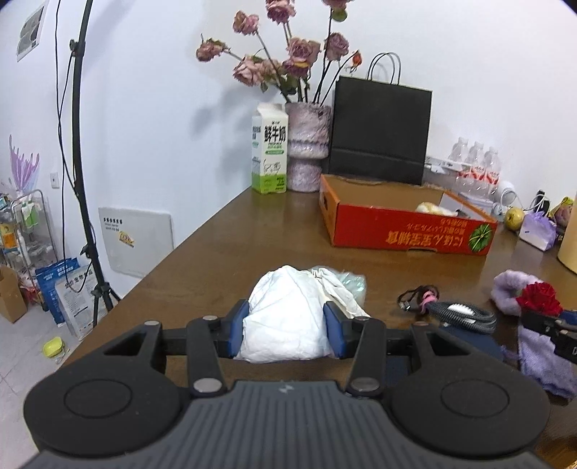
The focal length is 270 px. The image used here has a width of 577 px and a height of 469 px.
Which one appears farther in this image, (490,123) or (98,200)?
(98,200)

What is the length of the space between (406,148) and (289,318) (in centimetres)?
64.2

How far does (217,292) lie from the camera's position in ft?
0.977

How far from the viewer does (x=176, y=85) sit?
2.477 feet

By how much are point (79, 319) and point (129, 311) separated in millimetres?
1168

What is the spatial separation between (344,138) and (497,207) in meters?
0.559

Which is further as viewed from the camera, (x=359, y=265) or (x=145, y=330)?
(x=359, y=265)

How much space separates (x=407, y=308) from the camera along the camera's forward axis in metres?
0.260

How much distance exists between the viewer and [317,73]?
67.6 cm

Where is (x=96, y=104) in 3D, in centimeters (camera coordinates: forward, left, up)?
(81.5, 80.7, 57.2)

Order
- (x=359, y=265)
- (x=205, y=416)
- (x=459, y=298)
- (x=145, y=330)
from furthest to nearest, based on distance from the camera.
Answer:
(x=359, y=265)
(x=459, y=298)
(x=145, y=330)
(x=205, y=416)

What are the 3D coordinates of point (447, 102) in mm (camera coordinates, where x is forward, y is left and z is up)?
(635, -487, 420)

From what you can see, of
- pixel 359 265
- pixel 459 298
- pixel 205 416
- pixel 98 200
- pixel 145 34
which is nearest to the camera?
pixel 205 416

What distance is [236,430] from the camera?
0.044 m

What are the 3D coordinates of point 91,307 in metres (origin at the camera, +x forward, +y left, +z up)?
(1.074, 0.993, -0.344)

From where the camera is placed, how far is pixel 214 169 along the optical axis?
859mm

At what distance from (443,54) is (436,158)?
1.173 feet

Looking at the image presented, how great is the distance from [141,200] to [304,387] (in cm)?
108.9

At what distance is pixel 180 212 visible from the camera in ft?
3.109

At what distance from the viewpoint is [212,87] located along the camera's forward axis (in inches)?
29.32

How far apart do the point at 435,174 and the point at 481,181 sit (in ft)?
0.649

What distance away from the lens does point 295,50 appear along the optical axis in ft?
1.596

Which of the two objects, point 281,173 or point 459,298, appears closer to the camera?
point 459,298
